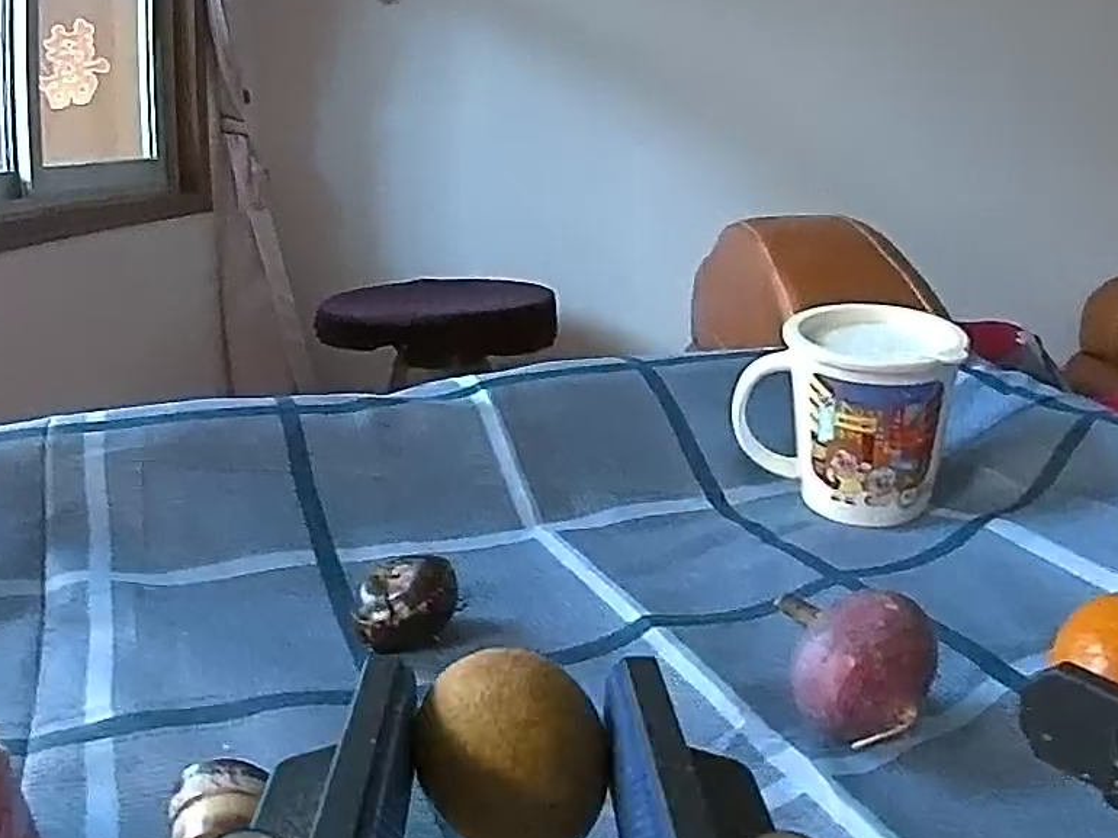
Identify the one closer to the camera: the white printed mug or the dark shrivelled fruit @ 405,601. The closer one is the dark shrivelled fruit.
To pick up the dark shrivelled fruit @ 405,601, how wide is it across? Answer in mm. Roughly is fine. 43 mm wide.
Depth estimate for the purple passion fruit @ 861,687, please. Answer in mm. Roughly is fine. About 252 mm from the camera.
